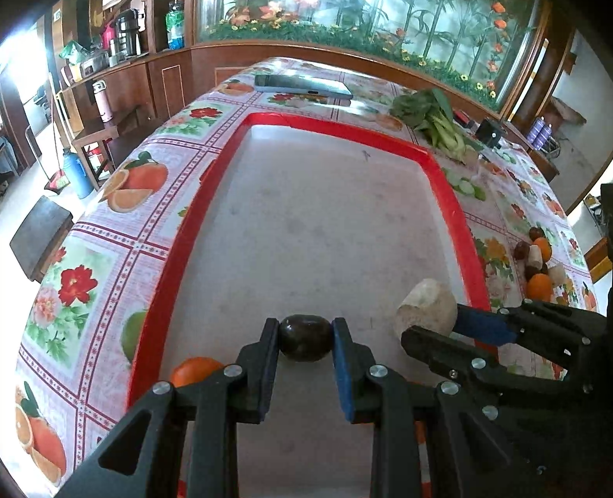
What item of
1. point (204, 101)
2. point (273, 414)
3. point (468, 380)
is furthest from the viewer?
point (204, 101)

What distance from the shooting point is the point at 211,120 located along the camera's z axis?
0.24 metres

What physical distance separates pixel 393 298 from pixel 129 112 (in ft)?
4.68

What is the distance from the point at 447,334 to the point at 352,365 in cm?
7.3

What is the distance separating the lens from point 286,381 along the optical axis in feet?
0.37

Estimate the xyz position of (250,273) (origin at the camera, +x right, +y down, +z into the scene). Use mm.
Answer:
(-35, 15, 145)

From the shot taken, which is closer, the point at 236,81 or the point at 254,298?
the point at 254,298

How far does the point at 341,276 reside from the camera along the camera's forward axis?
0.15 metres

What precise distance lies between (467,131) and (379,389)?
594mm

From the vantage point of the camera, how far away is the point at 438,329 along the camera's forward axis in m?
0.11

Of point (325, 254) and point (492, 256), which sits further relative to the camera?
point (492, 256)

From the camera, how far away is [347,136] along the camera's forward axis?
0.748 ft

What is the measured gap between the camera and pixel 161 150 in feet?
0.64

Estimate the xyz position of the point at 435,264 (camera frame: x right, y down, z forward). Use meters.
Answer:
(0.105, 0.011, 0.174)

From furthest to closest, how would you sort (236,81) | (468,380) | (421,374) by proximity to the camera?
(236,81) → (421,374) → (468,380)

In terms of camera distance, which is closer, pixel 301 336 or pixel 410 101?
pixel 301 336

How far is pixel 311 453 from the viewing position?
91mm

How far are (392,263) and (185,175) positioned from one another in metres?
0.19

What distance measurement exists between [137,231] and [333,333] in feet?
0.51

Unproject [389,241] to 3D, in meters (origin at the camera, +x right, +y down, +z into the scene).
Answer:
(0.064, -0.006, 0.178)

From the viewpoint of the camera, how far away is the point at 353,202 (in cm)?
19.5

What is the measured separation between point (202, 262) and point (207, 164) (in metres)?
0.11

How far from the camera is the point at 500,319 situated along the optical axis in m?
0.10
